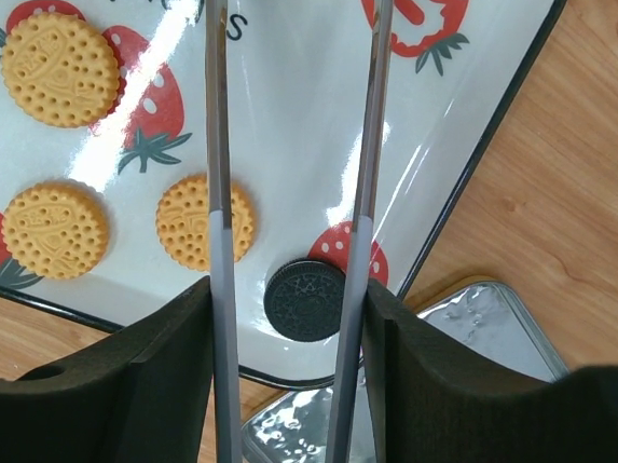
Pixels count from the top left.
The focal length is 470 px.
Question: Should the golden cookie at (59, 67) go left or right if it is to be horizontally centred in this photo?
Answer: right

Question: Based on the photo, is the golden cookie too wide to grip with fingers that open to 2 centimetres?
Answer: Yes.

